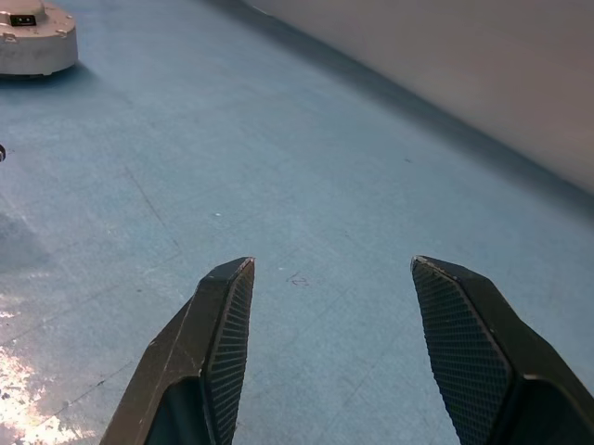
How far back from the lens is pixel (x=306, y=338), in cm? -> Somewhere near 21.7 centimetres.
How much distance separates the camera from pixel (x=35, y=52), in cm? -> About 32.3 centimetres from the camera.
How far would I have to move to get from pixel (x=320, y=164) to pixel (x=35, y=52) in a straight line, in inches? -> They're about 10.9 inches apart.
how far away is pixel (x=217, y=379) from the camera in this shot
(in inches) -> It's about 2.7 inches away.
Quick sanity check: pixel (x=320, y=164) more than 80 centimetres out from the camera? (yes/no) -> No
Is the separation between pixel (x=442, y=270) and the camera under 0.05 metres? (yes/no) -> No
